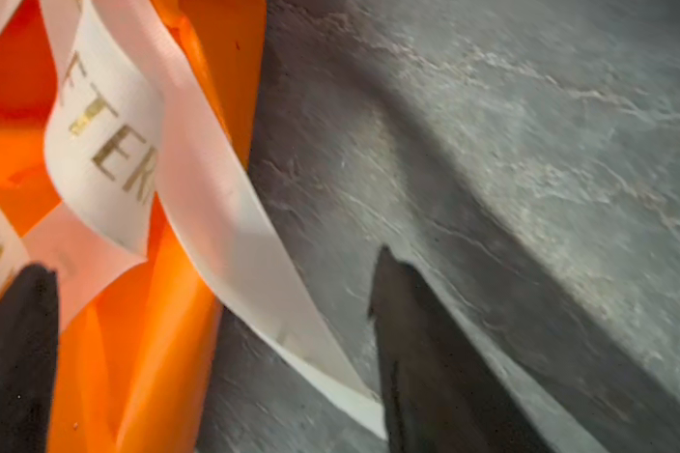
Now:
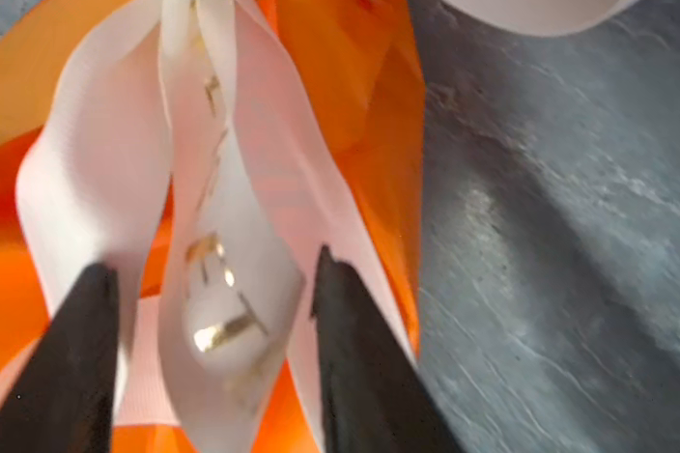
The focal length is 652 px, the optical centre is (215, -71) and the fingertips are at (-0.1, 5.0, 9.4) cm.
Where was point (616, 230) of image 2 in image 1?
[485, 101]
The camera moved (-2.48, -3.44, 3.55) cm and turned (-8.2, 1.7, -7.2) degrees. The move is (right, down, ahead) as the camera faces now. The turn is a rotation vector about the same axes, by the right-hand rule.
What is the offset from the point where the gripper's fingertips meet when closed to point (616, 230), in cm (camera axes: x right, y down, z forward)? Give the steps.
Match in image 1: (485, 101)
Lens distortion: small
With the camera's turn undone = (485, 101) rotated by (8.2, -1.7, 7.2) degrees = (438, 33)
Disparity in y = 33 - 230 = -197 px
Pixels from centre = 33 - (-71) = 104 px
Depth = (focal length * move down - pixels from centre * move ahead) / disparity = (652 * (-3.44) - 104 * 3.55) / (-197) = (-2242.88 - 369.2) / (-197) = -2612.08 / (-197) = 13.3 cm
Right of the camera ~ 8.2 cm
Down from the camera ~ 5.7 cm
Offset = (right, down, depth) - fingertips = (8.2, 5.7, 13.3) - (-0.1, 5.0, 9.4) = (8.3, 0.7, 3.9) cm
Between the fingers? no
